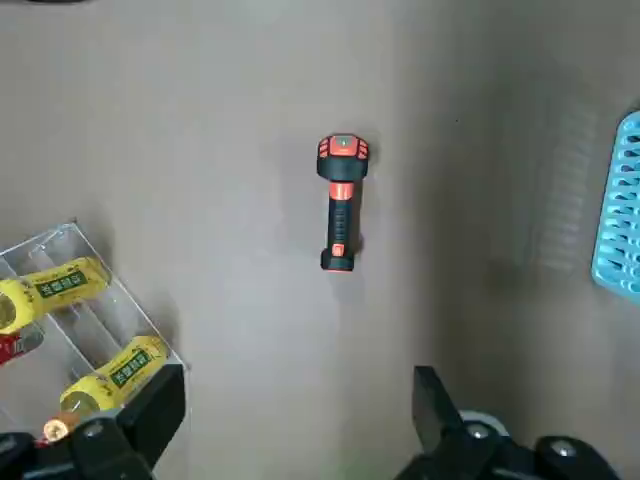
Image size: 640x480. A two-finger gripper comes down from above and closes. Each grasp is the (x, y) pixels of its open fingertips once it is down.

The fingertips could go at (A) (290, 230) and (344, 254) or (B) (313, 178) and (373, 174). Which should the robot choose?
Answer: B

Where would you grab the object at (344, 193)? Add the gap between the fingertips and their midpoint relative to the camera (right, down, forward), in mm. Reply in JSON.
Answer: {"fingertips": [[322, 204], [359, 204]], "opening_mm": 52, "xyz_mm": [28, -58, 548]}

